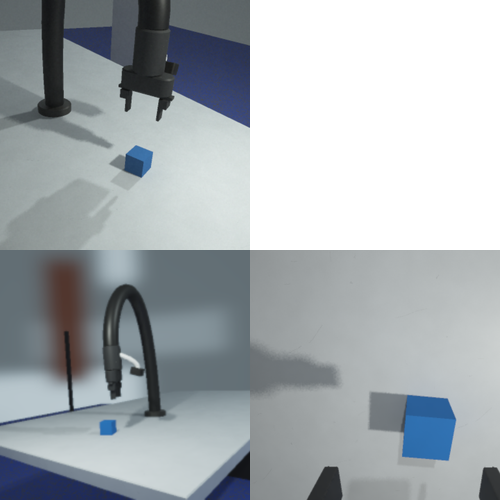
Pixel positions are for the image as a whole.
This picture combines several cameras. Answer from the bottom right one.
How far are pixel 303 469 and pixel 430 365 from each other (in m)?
0.186

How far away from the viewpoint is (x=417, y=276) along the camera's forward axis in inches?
5.97

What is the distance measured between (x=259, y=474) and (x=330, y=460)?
0.088 metres

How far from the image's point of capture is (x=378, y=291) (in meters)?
0.162

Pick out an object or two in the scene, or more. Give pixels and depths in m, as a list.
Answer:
- block (428,428): 0.147 m

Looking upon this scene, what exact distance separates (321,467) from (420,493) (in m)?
0.117

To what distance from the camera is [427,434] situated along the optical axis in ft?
0.490

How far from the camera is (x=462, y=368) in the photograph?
0.546 ft

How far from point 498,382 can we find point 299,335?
0.615 feet

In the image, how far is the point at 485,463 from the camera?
0.191 m

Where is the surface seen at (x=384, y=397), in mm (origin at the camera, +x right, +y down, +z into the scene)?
(10, 22, 190)

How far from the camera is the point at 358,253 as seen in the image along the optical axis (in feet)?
0.513

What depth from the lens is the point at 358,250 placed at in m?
0.156

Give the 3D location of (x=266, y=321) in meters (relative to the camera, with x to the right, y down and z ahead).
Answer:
(-0.092, -0.047, 0.189)

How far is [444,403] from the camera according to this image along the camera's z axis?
168mm
